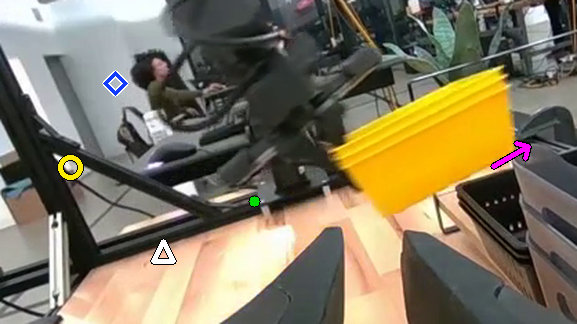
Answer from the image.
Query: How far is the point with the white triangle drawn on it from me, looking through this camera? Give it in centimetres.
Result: 76.6cm
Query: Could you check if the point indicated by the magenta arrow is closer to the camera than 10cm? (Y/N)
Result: N
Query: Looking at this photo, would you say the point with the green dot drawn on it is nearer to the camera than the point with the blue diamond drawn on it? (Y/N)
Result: Y
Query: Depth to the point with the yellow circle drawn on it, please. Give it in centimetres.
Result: 79.1cm
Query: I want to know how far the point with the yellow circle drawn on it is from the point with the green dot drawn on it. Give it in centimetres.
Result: 31.1cm
